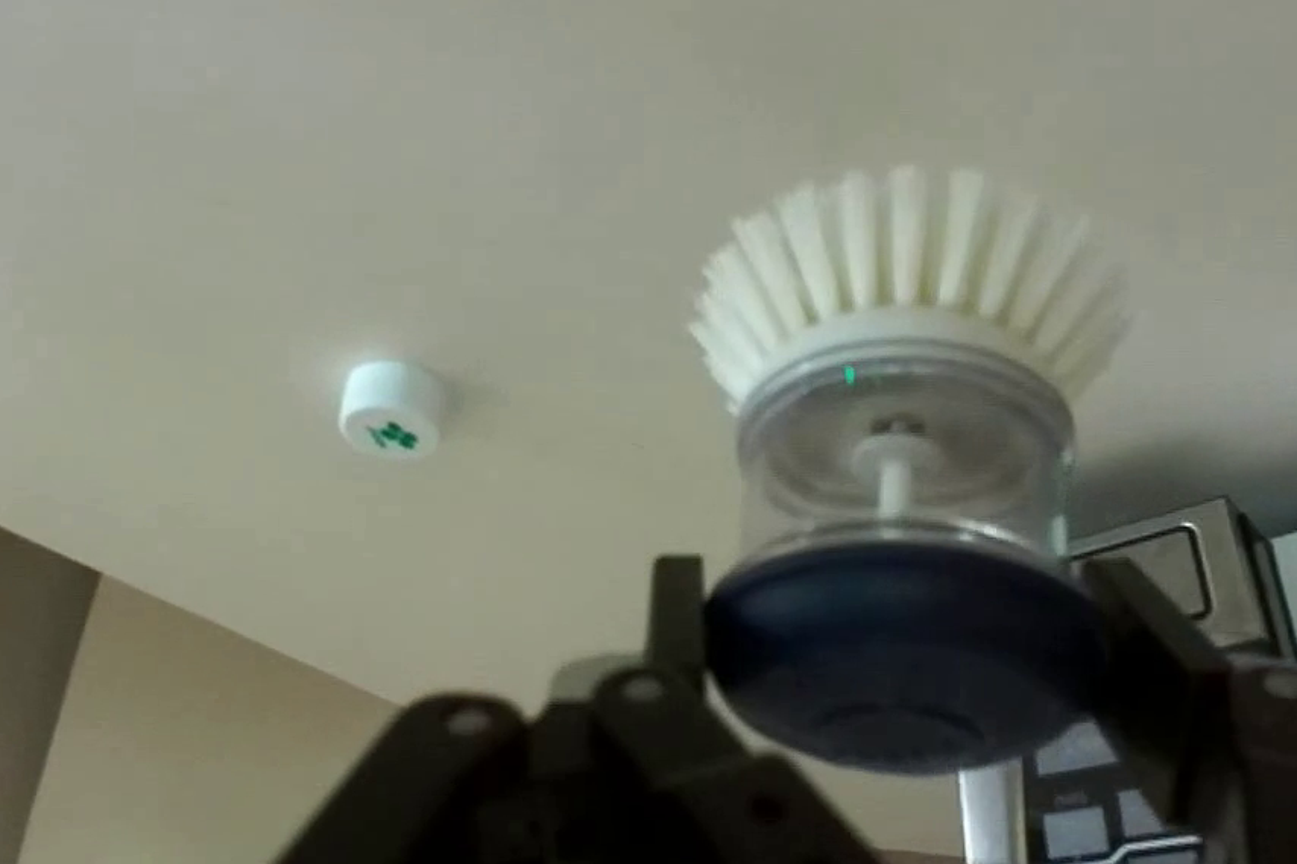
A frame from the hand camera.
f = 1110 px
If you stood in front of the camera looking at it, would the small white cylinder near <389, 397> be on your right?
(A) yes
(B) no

A

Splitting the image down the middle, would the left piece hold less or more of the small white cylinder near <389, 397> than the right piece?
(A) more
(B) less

A

